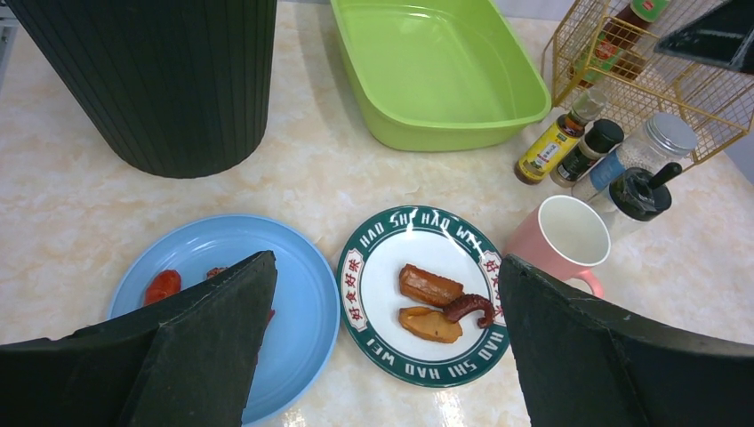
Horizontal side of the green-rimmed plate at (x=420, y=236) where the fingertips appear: left
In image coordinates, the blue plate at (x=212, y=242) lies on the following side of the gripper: left.
